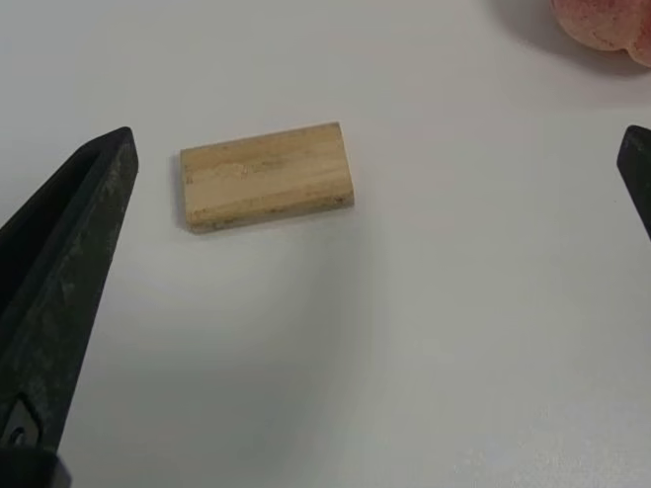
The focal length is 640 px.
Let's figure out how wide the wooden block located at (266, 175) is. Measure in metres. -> ~0.031 m
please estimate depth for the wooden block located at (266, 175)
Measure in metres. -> ~0.233 m
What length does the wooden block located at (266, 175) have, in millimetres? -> ~63 mm
